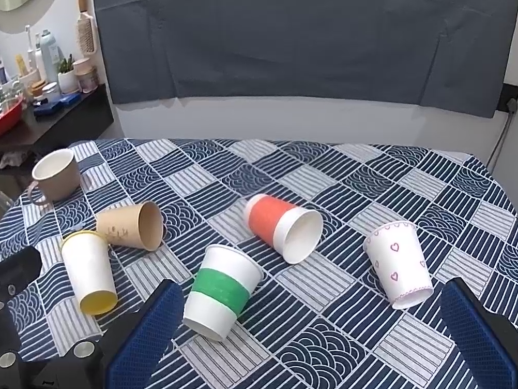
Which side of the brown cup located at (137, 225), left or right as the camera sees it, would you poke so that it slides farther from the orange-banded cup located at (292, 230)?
right

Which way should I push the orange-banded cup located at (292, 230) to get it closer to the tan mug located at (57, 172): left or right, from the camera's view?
left

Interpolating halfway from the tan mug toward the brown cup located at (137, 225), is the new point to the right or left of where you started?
right

